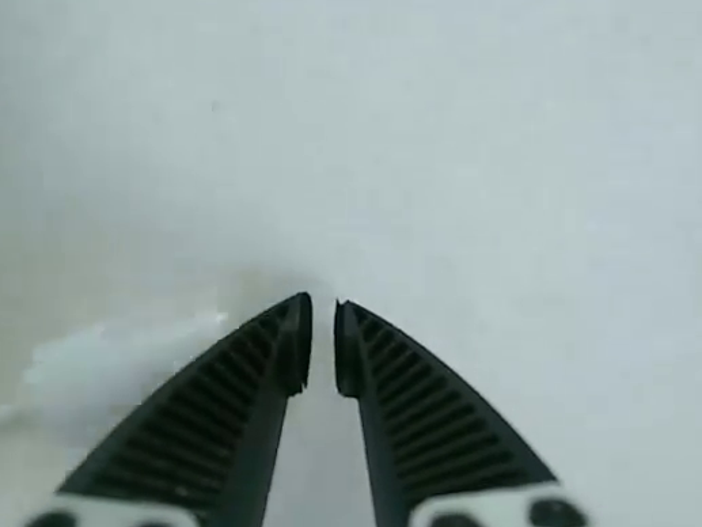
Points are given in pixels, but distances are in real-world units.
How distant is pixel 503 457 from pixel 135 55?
0.401 feet

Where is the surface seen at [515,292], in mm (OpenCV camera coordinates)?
(44, 8, 162)

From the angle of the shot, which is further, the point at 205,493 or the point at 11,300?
the point at 11,300

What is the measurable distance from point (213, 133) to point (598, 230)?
4.08 inches

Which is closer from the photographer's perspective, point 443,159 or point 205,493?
point 205,493

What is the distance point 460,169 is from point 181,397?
9.2cm

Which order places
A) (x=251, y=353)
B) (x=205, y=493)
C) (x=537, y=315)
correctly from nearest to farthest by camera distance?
1. (x=205, y=493)
2. (x=251, y=353)
3. (x=537, y=315)

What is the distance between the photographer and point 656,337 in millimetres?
167

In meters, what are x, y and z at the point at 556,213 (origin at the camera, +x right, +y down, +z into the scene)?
(0.054, -0.013, 0.162)

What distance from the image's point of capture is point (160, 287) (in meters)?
0.16

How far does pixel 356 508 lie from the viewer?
16.9 centimetres

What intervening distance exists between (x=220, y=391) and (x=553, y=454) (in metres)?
0.11

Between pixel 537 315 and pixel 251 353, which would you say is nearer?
pixel 251 353

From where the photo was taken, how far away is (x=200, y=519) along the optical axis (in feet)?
0.26

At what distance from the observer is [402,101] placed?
155 mm

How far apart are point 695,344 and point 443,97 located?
0.320ft

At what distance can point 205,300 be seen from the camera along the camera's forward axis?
0.16 m

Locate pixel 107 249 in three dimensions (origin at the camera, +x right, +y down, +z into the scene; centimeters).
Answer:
(-6.2, -0.4, 15.8)

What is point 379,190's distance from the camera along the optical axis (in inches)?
6.14

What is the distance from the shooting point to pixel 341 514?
169 millimetres

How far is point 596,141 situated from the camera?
16.1 cm

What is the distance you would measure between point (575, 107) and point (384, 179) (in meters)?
0.05

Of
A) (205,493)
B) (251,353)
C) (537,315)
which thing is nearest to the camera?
(205,493)
